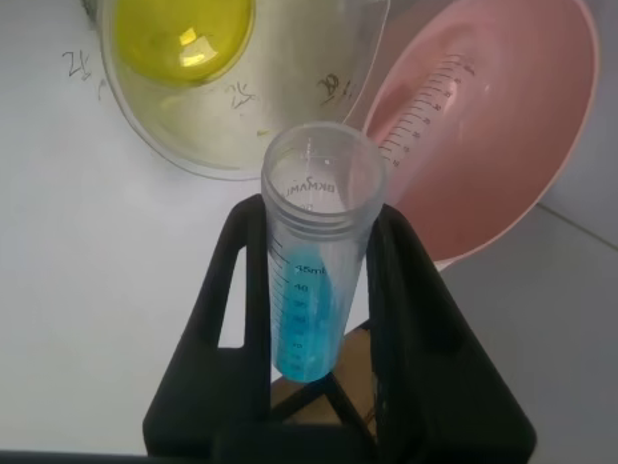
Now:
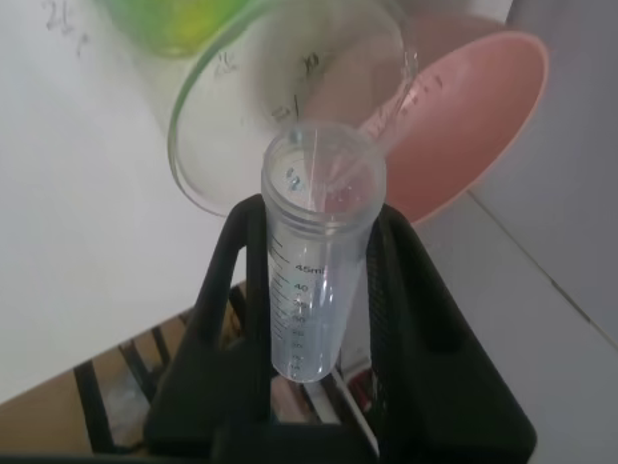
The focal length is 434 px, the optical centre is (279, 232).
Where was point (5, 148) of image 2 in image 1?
[47, 198]
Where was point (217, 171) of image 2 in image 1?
hidden
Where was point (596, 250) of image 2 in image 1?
out of view
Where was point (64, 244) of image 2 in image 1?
[116, 304]
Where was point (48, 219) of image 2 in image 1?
[97, 275]
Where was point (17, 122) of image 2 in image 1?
[54, 170]
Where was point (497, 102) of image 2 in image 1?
[547, 76]
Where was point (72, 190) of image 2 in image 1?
[115, 241]
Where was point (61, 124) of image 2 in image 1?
[94, 170]
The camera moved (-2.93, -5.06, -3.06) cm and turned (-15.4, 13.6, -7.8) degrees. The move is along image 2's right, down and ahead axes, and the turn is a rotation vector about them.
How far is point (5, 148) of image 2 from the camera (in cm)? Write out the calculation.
Same point in image 1: (47, 198)
Lens distortion: small
Without the rotation = (47, 198) rotated by (15.4, -13.6, 7.8) degrees = (-117, 7)
Parallax in y = 7 - 148 = -141 px
Pixels from centre = 7 - 232 = -225 px
Depth = (focal length · move down - pixels from centre · move ahead) / parallax = (434 · (-5.06) - (-225) · (-3.06)) / (-141) = (-2196.04 - 688.5) / (-141) = -2884.54 / (-141) = 20.5 cm
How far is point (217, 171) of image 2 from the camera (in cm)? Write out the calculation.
Same point in image 1: hidden, so can't triangulate
Depth ≈ 28.5 cm
